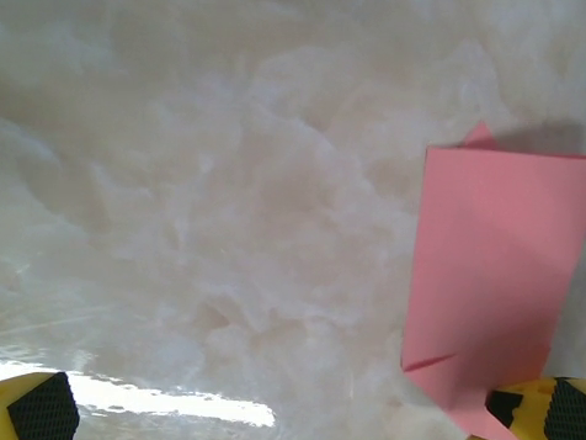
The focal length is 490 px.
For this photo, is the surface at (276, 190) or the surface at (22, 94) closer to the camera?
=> The surface at (22, 94).
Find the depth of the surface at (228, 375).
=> 18.4 cm.
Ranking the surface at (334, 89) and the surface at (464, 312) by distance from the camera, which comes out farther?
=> The surface at (464, 312).
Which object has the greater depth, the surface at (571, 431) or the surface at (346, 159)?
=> The surface at (346, 159).
